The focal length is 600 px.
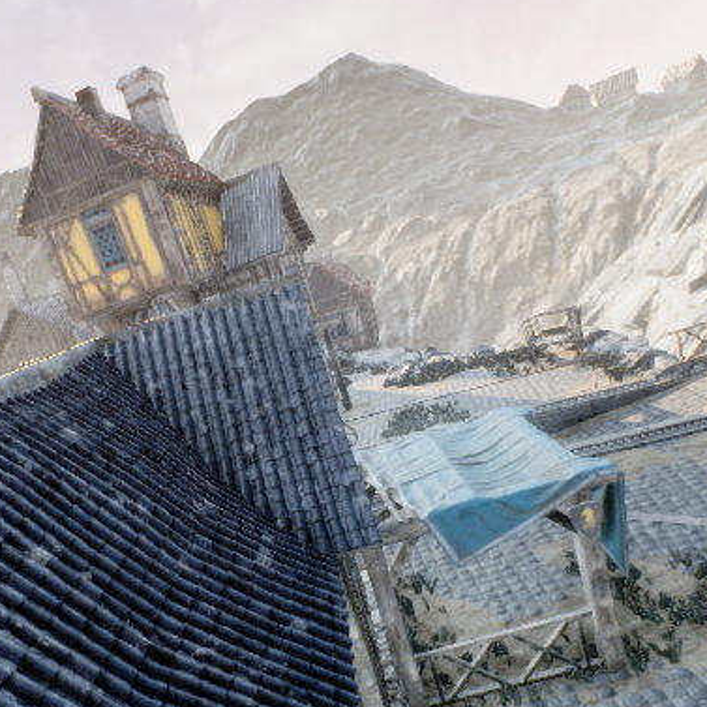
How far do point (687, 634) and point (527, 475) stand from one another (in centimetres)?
342

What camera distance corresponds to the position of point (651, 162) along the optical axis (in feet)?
242

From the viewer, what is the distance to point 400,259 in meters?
78.7

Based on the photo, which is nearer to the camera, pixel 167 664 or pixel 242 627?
pixel 167 664

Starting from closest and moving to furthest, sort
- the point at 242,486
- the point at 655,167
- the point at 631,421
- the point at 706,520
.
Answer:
the point at 242,486, the point at 706,520, the point at 631,421, the point at 655,167

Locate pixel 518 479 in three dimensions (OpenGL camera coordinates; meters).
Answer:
(2.17, -1.73, -8.24)

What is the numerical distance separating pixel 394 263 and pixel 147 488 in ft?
243

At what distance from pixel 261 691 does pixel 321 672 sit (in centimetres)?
73

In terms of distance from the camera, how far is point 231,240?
2214cm

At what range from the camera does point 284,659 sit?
433cm

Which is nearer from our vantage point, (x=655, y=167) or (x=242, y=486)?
(x=242, y=486)

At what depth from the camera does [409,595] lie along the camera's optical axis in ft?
37.0

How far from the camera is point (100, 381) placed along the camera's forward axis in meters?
7.34

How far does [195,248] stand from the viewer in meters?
19.2

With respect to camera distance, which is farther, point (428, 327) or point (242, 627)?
point (428, 327)

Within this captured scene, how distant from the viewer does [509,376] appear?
23856 mm

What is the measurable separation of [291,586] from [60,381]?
11.9 feet

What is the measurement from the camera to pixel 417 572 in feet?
37.8

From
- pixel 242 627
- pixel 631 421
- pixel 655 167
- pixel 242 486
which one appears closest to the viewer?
pixel 242 627

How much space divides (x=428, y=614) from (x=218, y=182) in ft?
56.7

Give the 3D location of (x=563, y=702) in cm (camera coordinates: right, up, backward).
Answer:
(283, -475, -799)

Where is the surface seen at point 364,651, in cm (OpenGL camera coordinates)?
(14, -386, -739)

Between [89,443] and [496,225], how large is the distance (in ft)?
240
